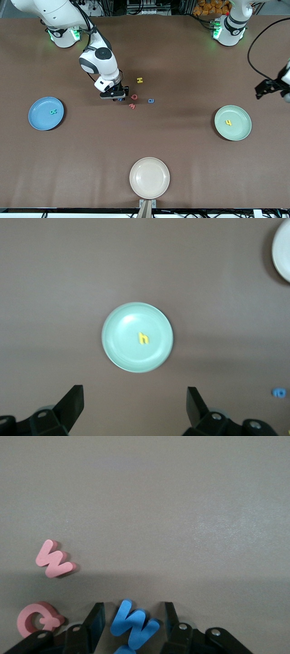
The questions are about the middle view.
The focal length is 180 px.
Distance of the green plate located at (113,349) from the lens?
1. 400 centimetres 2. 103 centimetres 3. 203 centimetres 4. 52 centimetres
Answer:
4
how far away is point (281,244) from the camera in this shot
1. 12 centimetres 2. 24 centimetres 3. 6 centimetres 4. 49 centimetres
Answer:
4
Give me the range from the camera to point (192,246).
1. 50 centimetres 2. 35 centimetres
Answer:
1
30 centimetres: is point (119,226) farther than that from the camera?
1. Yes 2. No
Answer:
1
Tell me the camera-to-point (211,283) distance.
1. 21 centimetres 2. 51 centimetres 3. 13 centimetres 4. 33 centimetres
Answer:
2
